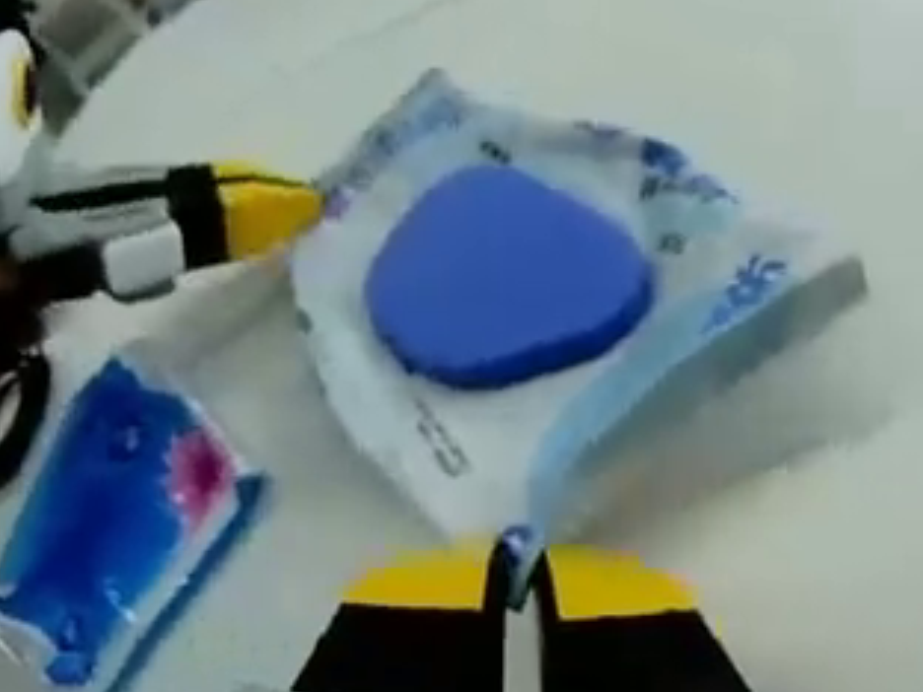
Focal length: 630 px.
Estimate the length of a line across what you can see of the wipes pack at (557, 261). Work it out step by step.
True span ≈ 12.6 cm
Edges: (355, 439), (682, 152)
Span in pixels = √((682 - 355)² + (439 - 152)²) = 435 px
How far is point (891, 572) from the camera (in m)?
0.105
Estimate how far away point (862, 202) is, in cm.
16.7
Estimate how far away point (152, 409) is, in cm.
19.2
